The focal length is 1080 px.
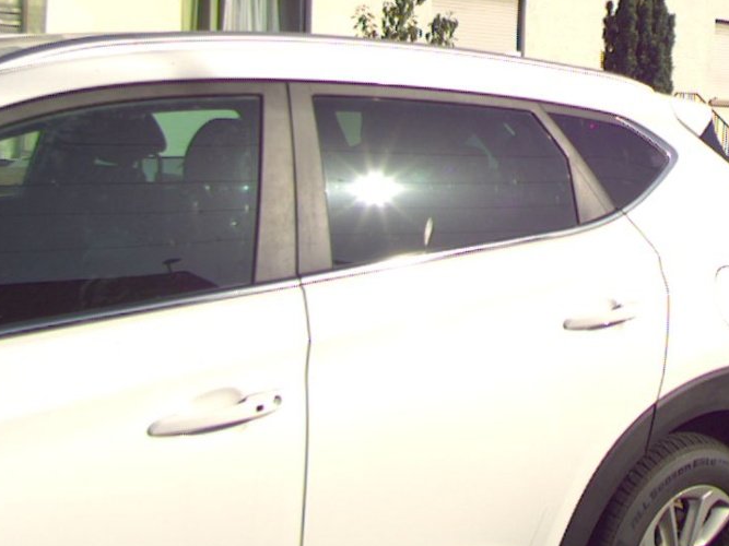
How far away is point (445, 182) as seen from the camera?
8.17 feet

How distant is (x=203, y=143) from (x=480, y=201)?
0.69 meters

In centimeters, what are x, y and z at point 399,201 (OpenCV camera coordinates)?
(8, -15, 238)

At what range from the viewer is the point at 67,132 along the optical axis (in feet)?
6.49

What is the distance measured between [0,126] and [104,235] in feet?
3.08

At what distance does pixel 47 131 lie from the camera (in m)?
2.06

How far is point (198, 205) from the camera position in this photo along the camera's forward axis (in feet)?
6.90

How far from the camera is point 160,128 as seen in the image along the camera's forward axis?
6.97 feet

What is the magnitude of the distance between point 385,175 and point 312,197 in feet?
0.77

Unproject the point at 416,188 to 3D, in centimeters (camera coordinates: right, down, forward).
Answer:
(12, -19, 252)

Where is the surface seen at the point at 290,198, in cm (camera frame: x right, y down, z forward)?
(-14, -15, 221)

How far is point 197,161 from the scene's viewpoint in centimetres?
207

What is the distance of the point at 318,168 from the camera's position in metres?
2.24

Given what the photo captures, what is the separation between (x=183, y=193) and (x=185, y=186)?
1.4 inches

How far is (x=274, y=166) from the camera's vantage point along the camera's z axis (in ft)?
7.25

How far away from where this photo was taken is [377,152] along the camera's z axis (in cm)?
244
